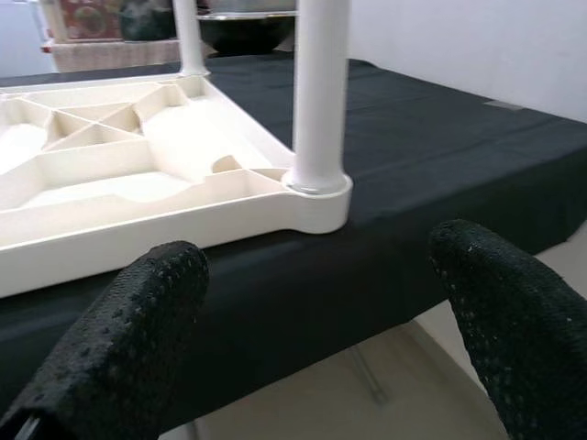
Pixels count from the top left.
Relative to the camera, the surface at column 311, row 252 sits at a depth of 27cm.
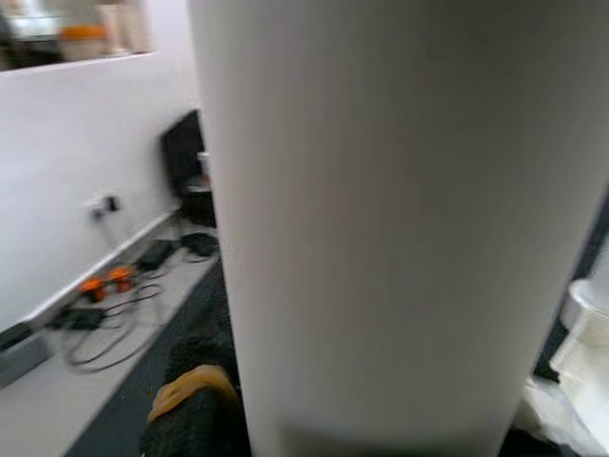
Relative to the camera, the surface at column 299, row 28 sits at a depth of 4cm.
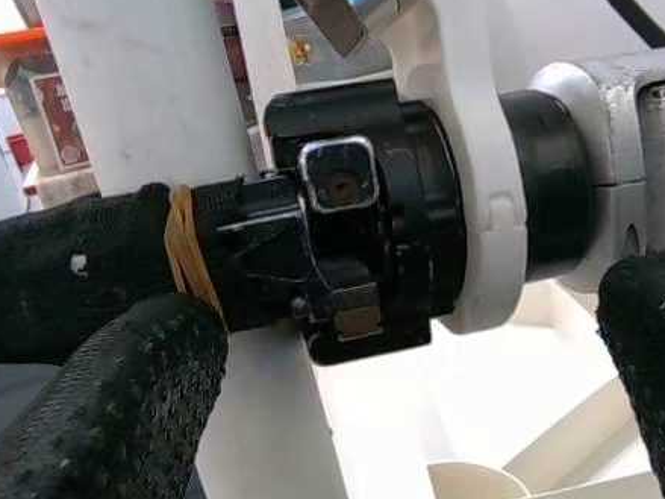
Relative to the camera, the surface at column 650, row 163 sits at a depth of 13cm.
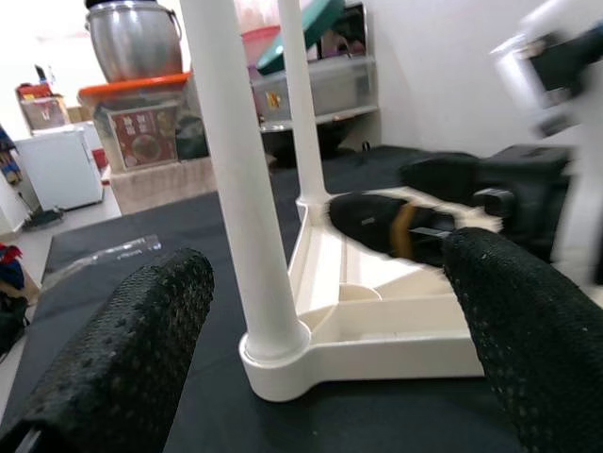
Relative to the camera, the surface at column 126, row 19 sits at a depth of 115cm.
